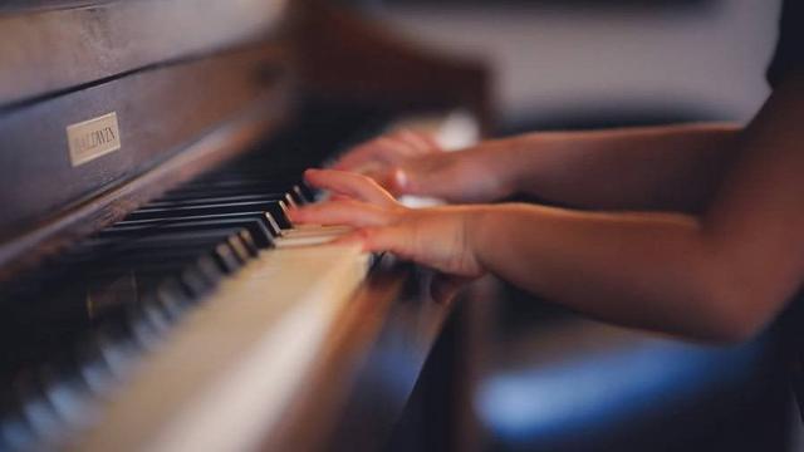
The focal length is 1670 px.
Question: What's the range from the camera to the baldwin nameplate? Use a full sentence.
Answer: The camera sees the baldwin nameplate at a depth of 89.0 cm.

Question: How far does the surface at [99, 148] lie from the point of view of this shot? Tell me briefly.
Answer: The scene depth at the surface at [99, 148] is 89.9 cm.

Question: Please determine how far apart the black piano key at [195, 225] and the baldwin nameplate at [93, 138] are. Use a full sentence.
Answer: The real-world distance between the black piano key at [195, 225] and the baldwin nameplate at [93, 138] is approximately 7.6 cm.

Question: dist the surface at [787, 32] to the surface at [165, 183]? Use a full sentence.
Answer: The distance separating the surface at [787, 32] and the surface at [165, 183] is roughly 36.6 cm.

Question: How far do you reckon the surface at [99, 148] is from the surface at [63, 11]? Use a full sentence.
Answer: The straight-line distance between the surface at [99, 148] and the surface at [63, 11] is 7.7 cm.

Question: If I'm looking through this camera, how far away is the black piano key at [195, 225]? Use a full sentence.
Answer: The camera's distance to the black piano key at [195, 225] comes out to 86.9 cm.

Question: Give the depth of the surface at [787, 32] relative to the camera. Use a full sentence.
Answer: From where the picture was taken, the surface at [787, 32] is about 93.7 cm away.

